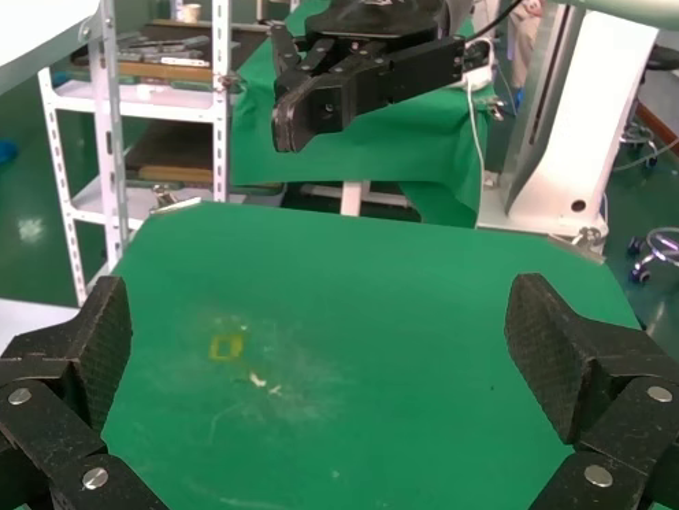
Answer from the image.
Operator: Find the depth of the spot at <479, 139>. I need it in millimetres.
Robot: 1308
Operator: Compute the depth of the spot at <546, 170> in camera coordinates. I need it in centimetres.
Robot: 194.3
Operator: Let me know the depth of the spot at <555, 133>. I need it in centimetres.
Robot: 188.2
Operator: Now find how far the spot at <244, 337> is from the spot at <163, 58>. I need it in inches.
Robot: 43.8
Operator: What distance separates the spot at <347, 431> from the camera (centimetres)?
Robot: 51.5
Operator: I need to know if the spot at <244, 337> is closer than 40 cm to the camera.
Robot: nope
